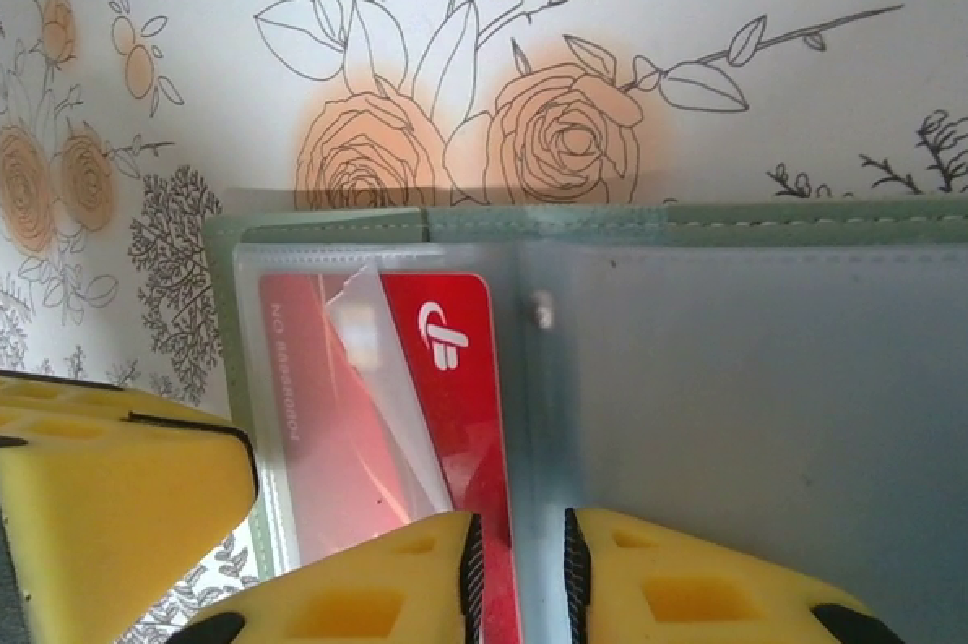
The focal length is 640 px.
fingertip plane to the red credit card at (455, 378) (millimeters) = 12
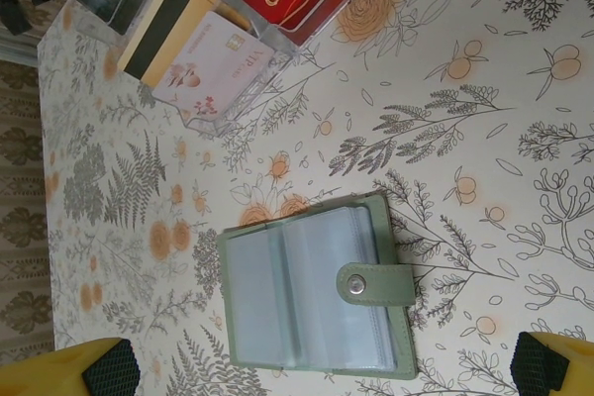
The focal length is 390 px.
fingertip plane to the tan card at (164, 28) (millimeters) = 207
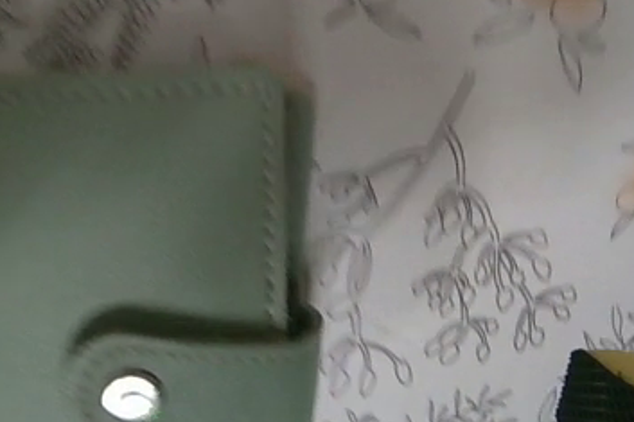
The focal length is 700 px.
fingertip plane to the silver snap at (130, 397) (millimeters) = 21
